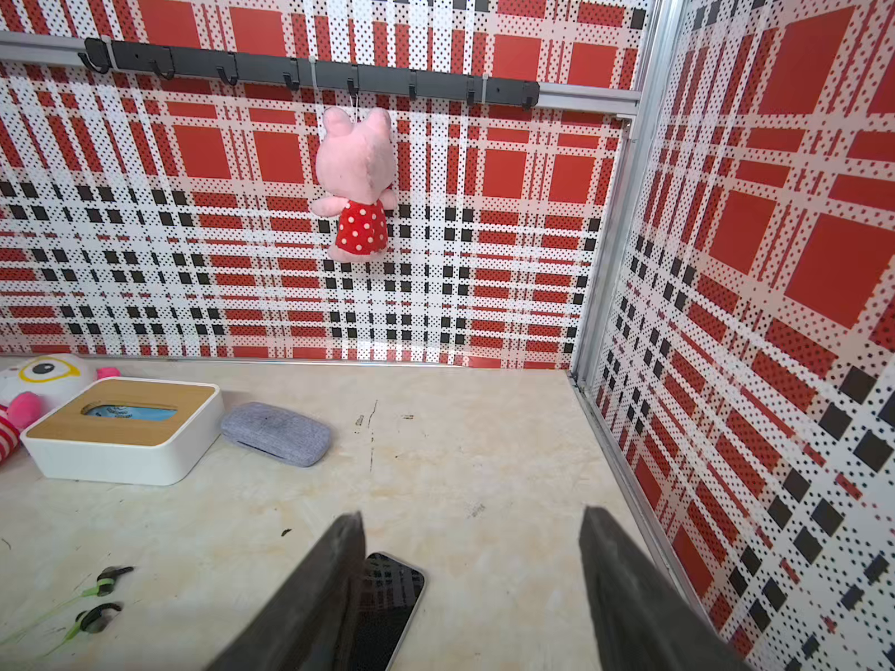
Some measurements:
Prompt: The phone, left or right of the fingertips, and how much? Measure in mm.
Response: Left by 80mm.

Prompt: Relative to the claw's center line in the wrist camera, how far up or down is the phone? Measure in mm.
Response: Down by 303mm.

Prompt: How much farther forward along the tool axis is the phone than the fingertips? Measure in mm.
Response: 169mm.

